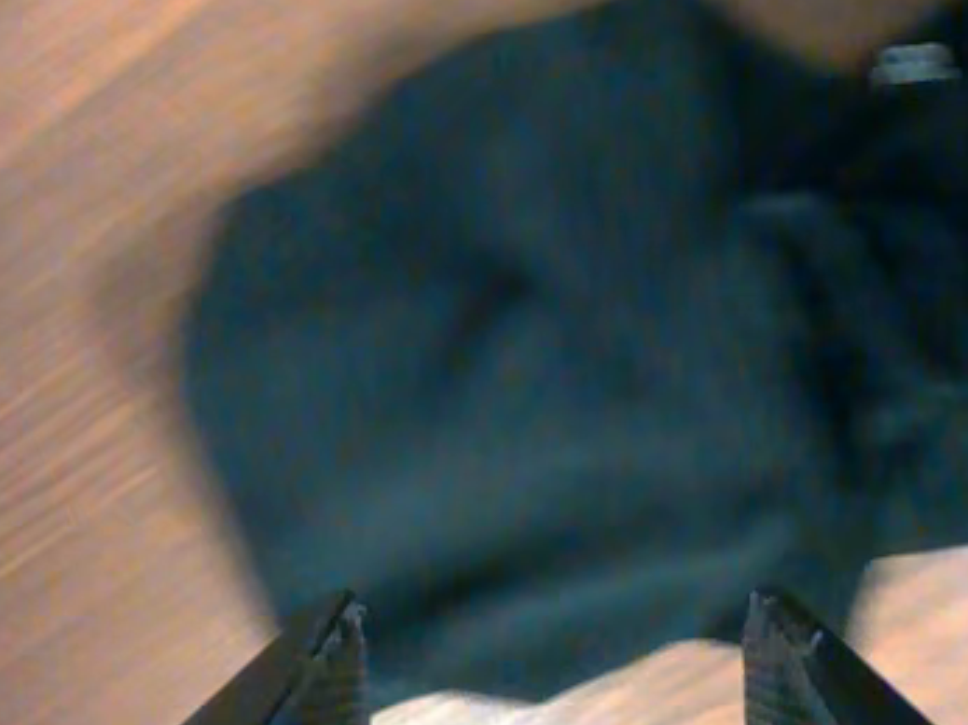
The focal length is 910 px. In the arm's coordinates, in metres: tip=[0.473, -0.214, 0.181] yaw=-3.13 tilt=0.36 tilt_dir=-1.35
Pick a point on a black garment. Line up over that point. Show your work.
Black garment: at (700, 323)
Where the gripper would land: (603, 364)
Offset right in the picture ≈ 0.028 m
Offset up in the picture ≈ 0.013 m
Picture right, in the arm's axes = (cos(yaw), sin(yaw)) = (cos(-3.13), sin(-3.13)) = (-1.000, -0.012)
Picture up, in the arm's axes = (-sin(yaw), cos(yaw)) = (0.012, -1.000)
Move = offset right × picture right + offset up × picture up = 0.028 × (-1.000, -0.012) + 0.013 × (0.012, -1.000) = (-0.028, -0.013) m
Target = tip + move = (0.473, -0.214) + (-0.028, -0.013) = (0.445, -0.227) m
Length of the move = √((-0.028)² + (-0.013)²) = 0.031 m
Lined up to begin with (within 0.02 m)? 0.031 ≥ 0.02, so no
